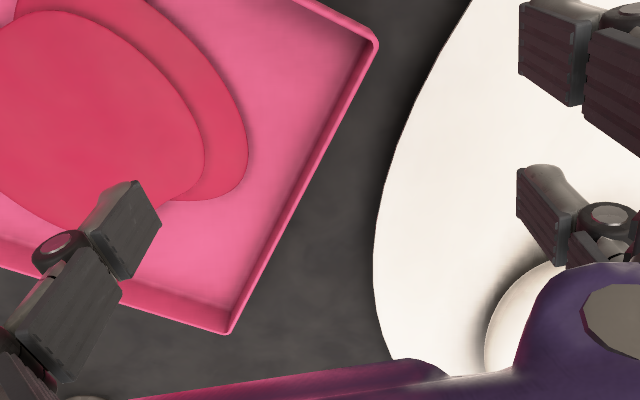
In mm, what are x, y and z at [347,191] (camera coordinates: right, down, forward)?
(20, -6, 308)

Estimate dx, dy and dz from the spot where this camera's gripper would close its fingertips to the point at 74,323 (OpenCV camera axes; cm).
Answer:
(-6.4, 4.4, -3.8)

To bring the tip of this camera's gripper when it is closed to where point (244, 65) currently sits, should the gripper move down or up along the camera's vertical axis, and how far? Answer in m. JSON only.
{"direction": "up", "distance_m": 0.066}

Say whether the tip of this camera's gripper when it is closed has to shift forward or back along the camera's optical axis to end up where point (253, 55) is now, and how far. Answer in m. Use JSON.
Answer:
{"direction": "forward", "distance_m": 0.098}

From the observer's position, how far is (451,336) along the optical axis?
0.368 m

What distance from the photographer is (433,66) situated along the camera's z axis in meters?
0.238

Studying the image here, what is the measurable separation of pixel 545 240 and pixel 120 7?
0.229 m

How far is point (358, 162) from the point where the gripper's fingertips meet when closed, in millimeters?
152

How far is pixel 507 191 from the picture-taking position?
0.291 metres

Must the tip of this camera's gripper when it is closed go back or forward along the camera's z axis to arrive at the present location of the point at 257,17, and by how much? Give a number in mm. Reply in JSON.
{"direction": "forward", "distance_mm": 88}

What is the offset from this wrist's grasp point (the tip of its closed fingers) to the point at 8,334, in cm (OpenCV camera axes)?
(-7.2, 4.3, -5.0)

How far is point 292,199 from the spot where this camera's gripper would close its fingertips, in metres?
0.130

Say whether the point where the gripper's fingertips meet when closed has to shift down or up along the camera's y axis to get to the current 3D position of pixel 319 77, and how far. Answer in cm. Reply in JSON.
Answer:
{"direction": "up", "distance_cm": 6.0}

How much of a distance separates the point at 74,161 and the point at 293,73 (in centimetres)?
14.7

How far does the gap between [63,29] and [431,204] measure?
24.1cm

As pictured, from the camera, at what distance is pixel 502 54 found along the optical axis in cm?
23.9

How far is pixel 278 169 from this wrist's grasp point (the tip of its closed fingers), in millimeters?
138

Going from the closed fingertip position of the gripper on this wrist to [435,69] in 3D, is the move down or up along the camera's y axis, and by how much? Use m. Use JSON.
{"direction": "up", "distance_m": 0.062}

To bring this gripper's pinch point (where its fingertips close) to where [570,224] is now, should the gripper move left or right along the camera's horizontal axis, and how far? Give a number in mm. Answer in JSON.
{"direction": "right", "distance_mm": 71}

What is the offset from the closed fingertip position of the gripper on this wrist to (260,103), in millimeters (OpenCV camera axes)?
(-37, -47, 112)
